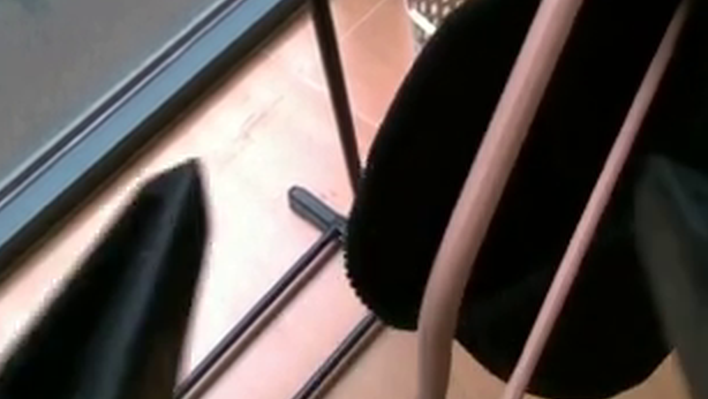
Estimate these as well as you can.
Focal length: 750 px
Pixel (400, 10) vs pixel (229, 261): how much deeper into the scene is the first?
0.26 m
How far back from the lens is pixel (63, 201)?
1.47 m
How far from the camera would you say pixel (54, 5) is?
1.31 m
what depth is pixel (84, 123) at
1.51 m
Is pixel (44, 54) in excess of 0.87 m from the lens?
yes
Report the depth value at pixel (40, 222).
1.45 m
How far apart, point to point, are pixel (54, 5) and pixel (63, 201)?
0.38 m
